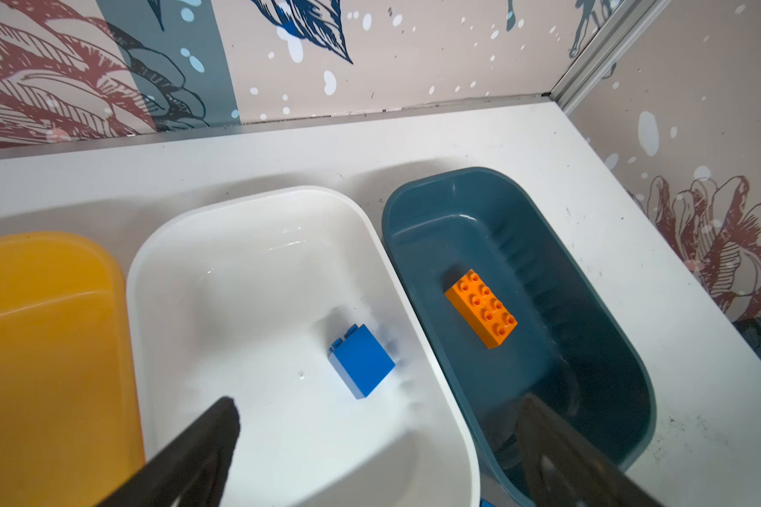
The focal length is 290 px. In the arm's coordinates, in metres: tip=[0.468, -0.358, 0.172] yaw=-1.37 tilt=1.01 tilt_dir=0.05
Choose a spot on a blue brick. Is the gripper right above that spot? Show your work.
Blue brick: pixel (362, 361)
Going straight down, the gripper lands at: (327, 419)
Error right in the image ≈ 0.019 m
Error up in the image ≈ 0.035 m
Image right, in the arm's axes = (cos(yaw), sin(yaw)) = (cos(-1.37), sin(-1.37)) = (0.199, -0.980)
Image up, in the arm's axes = (-sin(yaw), cos(yaw)) = (0.980, 0.199)
Move = error right × image right + error up × image up = 0.019 × (0.199, -0.980) + 0.035 × (0.980, 0.199) = (0.038, -0.012) m
Target = tip + move = (0.468, -0.358) + (0.038, -0.012) = (0.506, -0.370) m
Length of the move = √(0.038² + (-0.012)²) = 0.040 m
Lined up (within 0.02 m)? 0.040 ≥ 0.02, so no
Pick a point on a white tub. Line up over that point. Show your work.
White tub: pixel (250, 242)
Going straight down, the gripper lands at: (327, 419)
Error right in the image ≈ -0.077 m
Error up in the image ≈ 0.123 m
Image right, in the arm's axes = (cos(yaw), sin(yaw)) = (cos(-1.37), sin(-1.37)) = (0.199, -0.980)
Image up, in the arm's axes = (-sin(yaw), cos(yaw)) = (0.980, 0.199)
Move = error right × image right + error up × image up = -0.077 × (0.199, -0.980) + 0.123 × (0.980, 0.199) = (0.105, 0.100) m
Target = tip + move = (0.468, -0.358) + (0.105, 0.100) = (0.573, -0.258) m
Length of the move = √(0.105² + 0.100²) = 0.145 m
Lined up before the move (within 0.02 m)? 0.145 ≥ 0.02, so no
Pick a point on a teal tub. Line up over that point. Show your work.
Teal tub: pixel (590, 348)
Going straight down, the gripper lands at: (327, 419)
Error right in the image ≈ 0.231 m
Error up in the image ≈ 0.050 m
Image right, in the arm's axes = (cos(yaw), sin(yaw)) = (cos(-1.37), sin(-1.37)) = (0.199, -0.980)
Image up, in the arm's axes = (-sin(yaw), cos(yaw)) = (0.980, 0.199)
Move = error right × image right + error up × image up = 0.231 × (0.199, -0.980) + 0.050 × (0.980, 0.199) = (0.095, -0.216) m
Target = tip + move = (0.468, -0.358) + (0.095, -0.216) = (0.563, -0.574) m
Length of the move = √(0.095² + (-0.216)²) = 0.236 m
Lined up before the move (within 0.02 m)? 0.236 ≥ 0.02, so no
